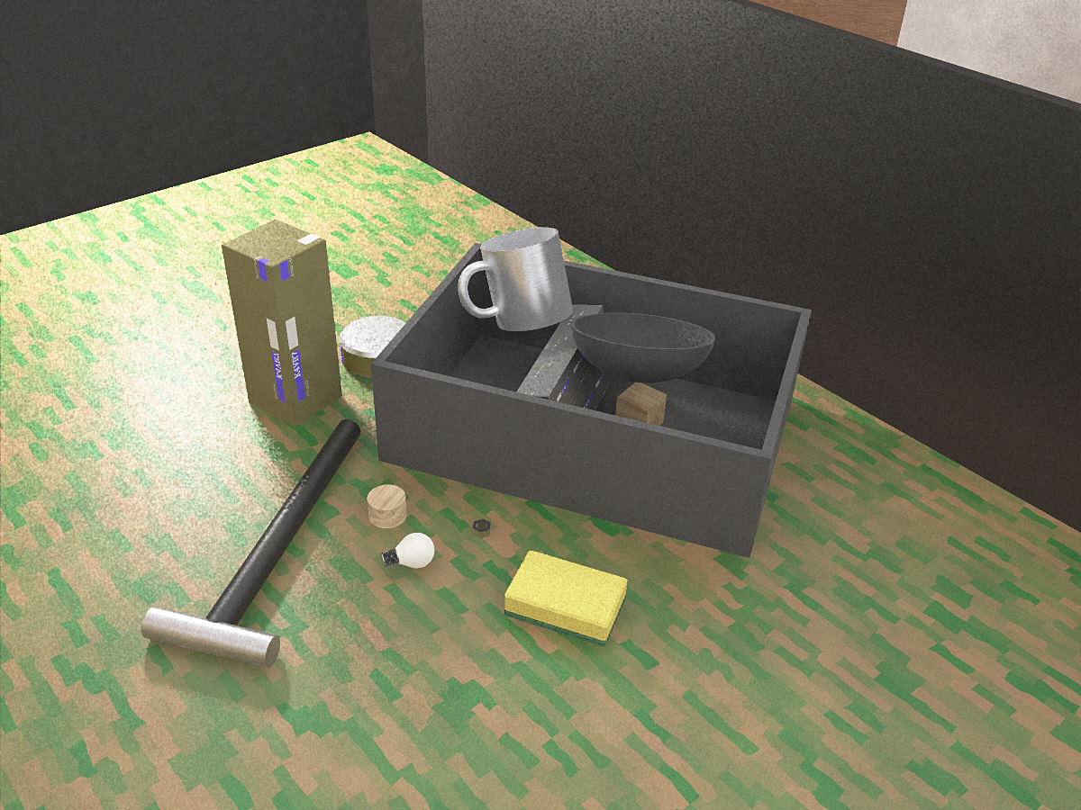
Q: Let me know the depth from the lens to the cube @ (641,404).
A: 1.074 meters.
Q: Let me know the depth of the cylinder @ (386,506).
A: 0.966 meters.
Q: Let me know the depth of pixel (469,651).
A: 0.862 meters.
